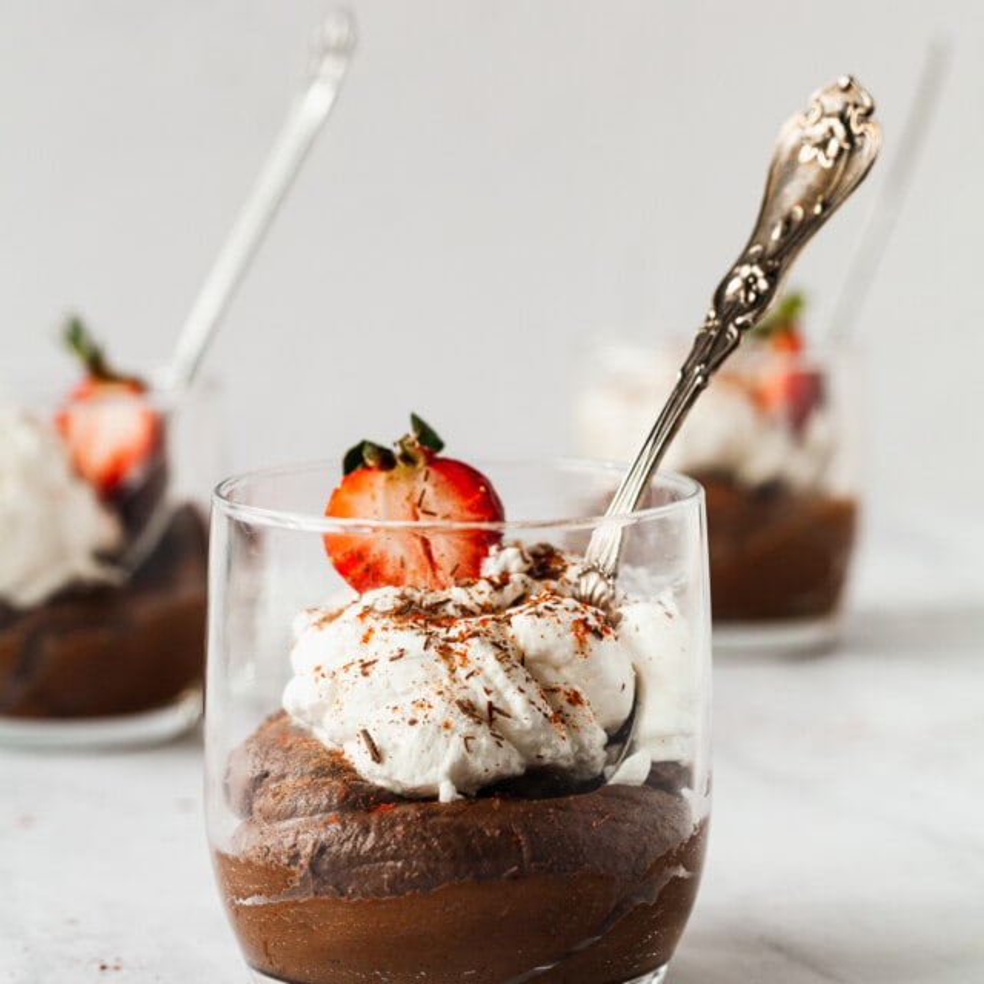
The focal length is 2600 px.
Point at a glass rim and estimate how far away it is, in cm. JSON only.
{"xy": [428, 526], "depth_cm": 37.4}
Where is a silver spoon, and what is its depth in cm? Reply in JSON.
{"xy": [752, 283], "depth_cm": 43.1}
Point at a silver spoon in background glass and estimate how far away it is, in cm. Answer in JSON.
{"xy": [251, 231], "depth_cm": 56.1}
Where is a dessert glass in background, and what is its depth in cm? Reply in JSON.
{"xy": [751, 474], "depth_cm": 61.5}
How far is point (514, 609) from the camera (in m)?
0.39
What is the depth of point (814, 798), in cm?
51.3
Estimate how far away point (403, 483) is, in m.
0.40
